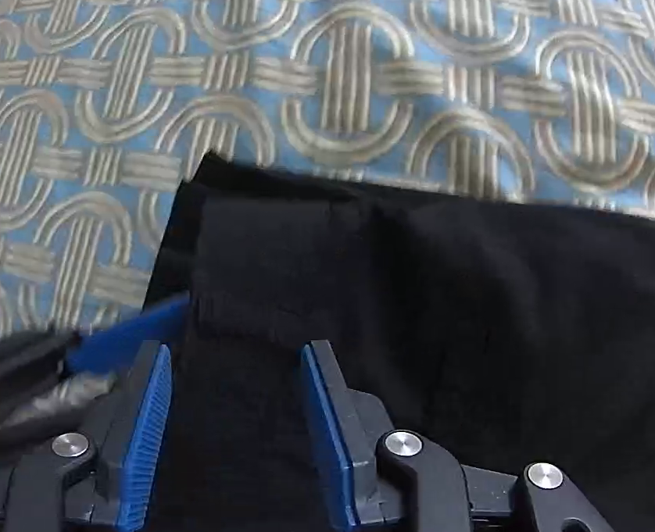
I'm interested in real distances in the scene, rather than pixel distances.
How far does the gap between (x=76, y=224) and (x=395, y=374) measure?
18.3 centimetres

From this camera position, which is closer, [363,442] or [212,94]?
[363,442]

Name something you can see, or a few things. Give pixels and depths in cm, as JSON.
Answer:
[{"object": "black pants", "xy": [509, 322], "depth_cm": 17.5}]

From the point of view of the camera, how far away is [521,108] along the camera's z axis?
21.8 centimetres

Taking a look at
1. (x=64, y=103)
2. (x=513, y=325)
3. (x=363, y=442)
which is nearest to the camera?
(x=363, y=442)

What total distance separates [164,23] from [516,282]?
233 mm

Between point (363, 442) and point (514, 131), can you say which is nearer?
point (363, 442)

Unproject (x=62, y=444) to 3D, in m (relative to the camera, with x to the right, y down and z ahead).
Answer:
(-0.045, 0.034, 0.072)

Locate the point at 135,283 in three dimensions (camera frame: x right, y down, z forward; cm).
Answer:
(-9.7, 1.0, 23.1)

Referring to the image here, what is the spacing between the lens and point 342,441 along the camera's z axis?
84 mm

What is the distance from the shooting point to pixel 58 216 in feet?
0.777

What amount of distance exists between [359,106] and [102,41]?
16.1cm

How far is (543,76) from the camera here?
0.218 m

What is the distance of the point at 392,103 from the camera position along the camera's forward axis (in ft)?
0.747

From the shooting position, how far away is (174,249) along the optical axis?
0.718ft

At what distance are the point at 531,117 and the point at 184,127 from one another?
179 mm

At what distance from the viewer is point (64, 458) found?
69 mm

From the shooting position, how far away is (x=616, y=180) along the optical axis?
210 mm
